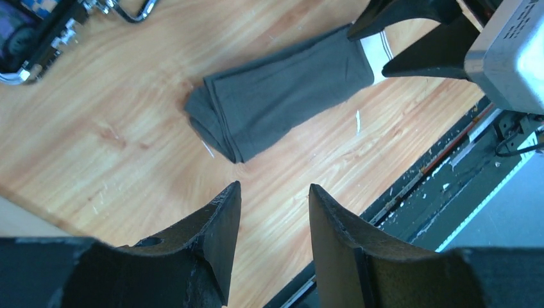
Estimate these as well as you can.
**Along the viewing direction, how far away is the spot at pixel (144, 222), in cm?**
30.5 centimetres

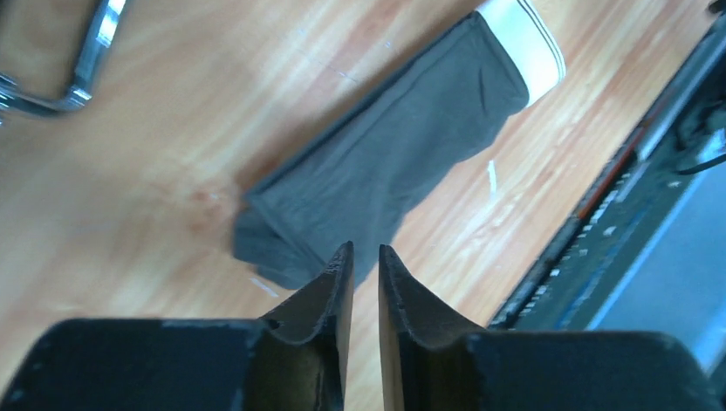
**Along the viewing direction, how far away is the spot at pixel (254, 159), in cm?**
22.1 centimetres

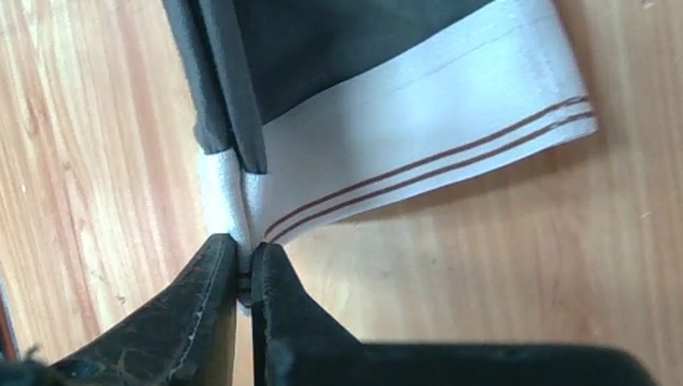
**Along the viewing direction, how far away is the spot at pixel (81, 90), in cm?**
23.6 centimetres

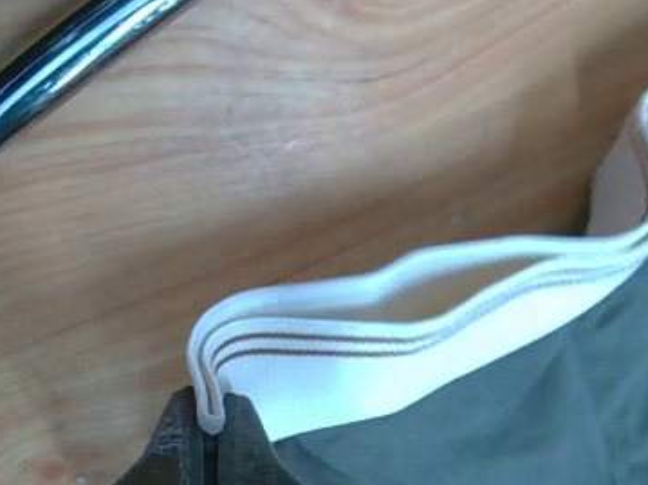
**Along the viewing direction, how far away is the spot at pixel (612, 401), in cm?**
22.1 centimetres

